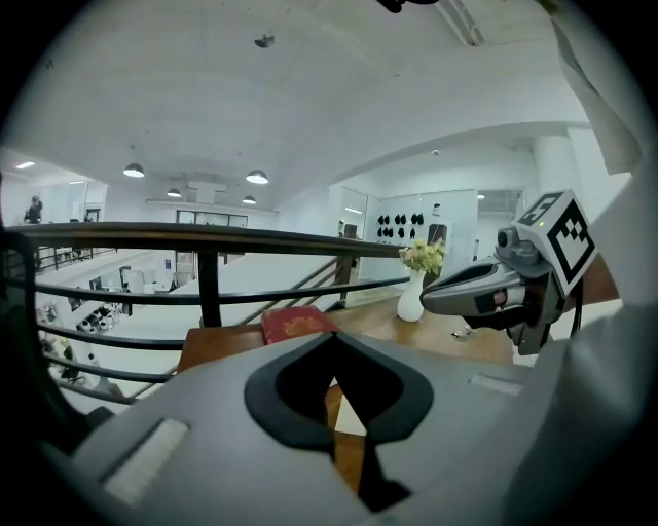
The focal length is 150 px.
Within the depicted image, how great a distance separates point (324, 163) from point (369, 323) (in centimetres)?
304.6

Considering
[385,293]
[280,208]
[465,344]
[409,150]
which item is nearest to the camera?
[465,344]

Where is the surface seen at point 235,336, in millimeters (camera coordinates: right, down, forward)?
(-257, 204, 350)

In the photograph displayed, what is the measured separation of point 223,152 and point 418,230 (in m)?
5.249

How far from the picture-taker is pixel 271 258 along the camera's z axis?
1.976m

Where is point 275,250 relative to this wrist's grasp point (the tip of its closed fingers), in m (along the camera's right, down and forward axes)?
(-0.200, -0.086, 0.387)

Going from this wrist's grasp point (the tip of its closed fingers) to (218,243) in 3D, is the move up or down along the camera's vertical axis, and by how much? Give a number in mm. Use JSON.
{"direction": "up", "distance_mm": 100}

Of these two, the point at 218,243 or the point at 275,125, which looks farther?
the point at 275,125

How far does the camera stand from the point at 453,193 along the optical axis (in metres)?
2.620

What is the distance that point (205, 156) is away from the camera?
118.24 inches

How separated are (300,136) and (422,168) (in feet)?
9.368

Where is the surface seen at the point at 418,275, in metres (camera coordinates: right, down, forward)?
(0.317, 0.059, 0.529)

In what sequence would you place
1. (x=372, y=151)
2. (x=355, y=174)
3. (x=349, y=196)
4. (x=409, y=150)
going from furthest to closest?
(x=349, y=196) → (x=355, y=174) → (x=372, y=151) → (x=409, y=150)

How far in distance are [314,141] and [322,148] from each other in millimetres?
580

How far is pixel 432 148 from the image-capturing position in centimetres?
128.9

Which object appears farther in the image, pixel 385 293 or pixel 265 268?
pixel 385 293

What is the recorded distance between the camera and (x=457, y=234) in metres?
2.621

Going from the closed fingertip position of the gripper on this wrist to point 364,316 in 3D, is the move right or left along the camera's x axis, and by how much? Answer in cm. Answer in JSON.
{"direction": "right", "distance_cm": 11.2}

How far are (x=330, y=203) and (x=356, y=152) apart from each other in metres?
1.290

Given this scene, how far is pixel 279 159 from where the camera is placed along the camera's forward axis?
372.5 cm

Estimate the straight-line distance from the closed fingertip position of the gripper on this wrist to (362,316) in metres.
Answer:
0.492

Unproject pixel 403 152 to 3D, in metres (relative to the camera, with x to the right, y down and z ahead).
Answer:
(0.822, -1.252, 1.506)

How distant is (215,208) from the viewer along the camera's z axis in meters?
4.401

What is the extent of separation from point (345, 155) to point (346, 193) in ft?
4.853

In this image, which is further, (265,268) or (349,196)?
(349,196)

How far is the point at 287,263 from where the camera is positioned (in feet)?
6.803

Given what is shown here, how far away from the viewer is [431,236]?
4.358 feet
